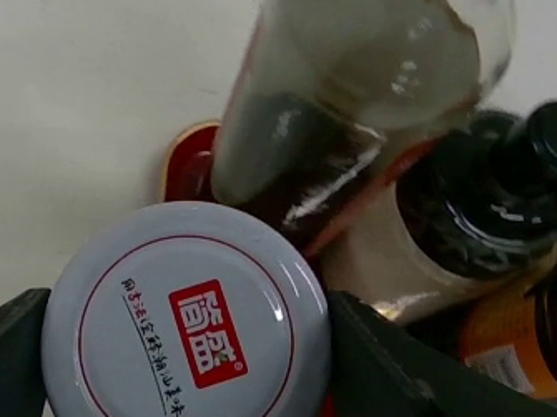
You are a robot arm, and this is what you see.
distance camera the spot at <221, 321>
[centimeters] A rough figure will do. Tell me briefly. The depth of the spot at <221, 321> is 13 centimeters.
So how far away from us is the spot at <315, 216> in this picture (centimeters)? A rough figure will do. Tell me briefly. From where the picture was taken, the spot at <315, 216> is about 22 centimeters away.
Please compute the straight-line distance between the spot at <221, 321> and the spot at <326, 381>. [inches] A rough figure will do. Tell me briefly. The spot at <221, 321> and the spot at <326, 381> sit about 1 inch from each other.
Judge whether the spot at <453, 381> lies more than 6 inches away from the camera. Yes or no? no
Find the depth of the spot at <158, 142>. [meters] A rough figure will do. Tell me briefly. In camera coordinates, the spot at <158, 142> has a depth of 0.33 meters.
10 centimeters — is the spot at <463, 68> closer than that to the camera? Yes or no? no
